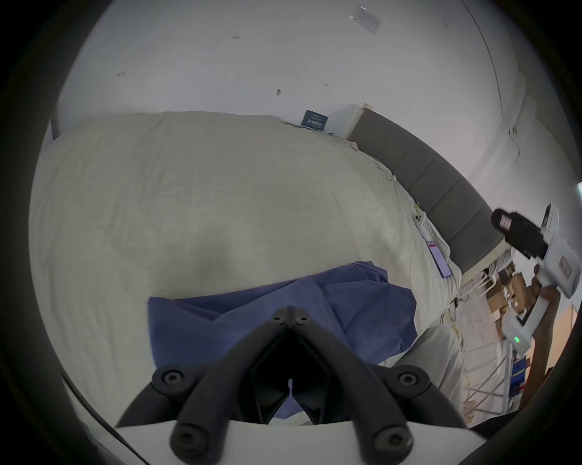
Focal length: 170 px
pixel (x=174, y=140) depth (from camera) = 40.1 cm
range to pixel (x=424, y=129) = 126.0 cm
far object pixel (x=228, y=145) vs pixel (x=400, y=174) = Pixel (x=400, y=174)
pixel (x=308, y=291) distance from lens = 24.3 cm
direct distance pixel (x=424, y=129)–pixel (x=362, y=208) = 178.1 cm
